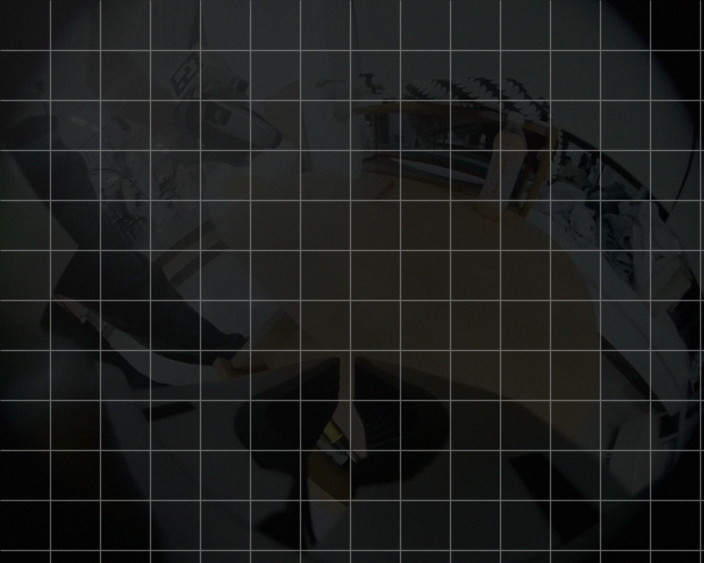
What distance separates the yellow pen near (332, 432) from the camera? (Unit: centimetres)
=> 18.7
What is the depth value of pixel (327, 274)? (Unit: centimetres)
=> 24.1
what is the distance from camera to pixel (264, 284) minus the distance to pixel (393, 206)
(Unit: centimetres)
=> -10.8
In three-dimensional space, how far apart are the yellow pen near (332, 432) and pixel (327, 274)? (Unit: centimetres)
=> 23.2
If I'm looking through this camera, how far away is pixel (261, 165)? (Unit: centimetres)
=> 117.6
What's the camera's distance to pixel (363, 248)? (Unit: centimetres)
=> 26.9
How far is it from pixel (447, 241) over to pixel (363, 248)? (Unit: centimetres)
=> 14.7
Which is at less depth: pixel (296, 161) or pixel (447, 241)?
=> pixel (447, 241)
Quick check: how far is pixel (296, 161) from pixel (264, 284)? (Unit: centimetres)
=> 124.6
